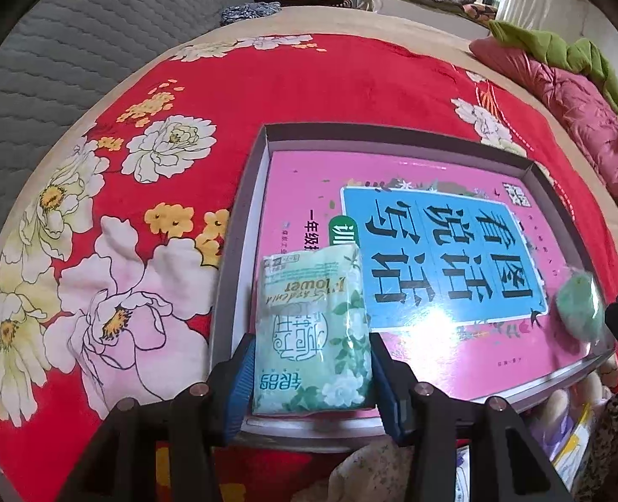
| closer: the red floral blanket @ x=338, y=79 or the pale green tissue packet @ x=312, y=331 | pale green tissue packet |
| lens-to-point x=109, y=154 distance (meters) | 0.208 |
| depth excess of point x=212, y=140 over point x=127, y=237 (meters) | 0.060 |
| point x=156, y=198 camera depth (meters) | 0.181 |
